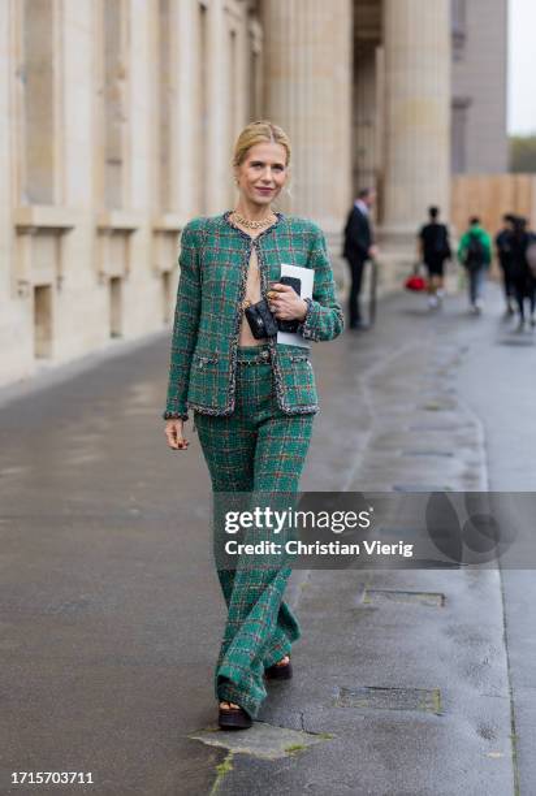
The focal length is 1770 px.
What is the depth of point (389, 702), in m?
5.51
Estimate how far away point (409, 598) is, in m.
7.02
